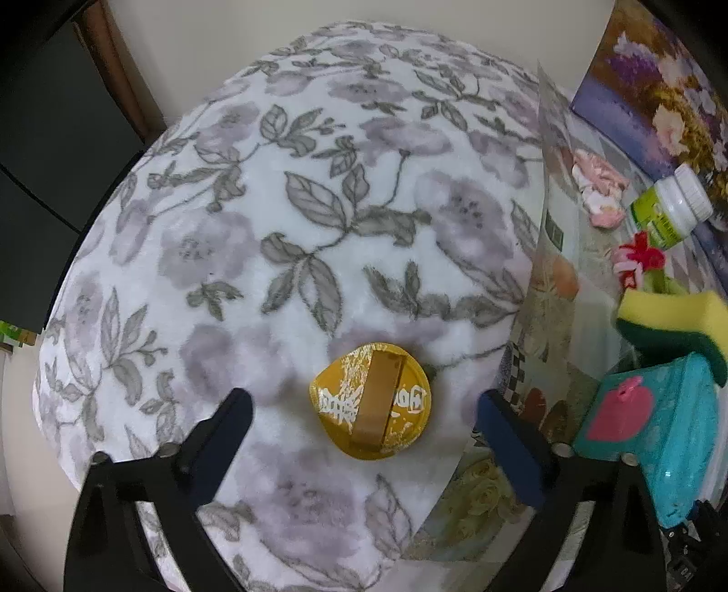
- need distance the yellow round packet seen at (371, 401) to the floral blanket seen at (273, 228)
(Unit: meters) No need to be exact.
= 0.11
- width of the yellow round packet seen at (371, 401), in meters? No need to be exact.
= 0.05
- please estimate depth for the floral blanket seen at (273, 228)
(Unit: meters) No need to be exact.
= 0.15
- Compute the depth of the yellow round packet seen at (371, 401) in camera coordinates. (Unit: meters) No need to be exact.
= 0.11
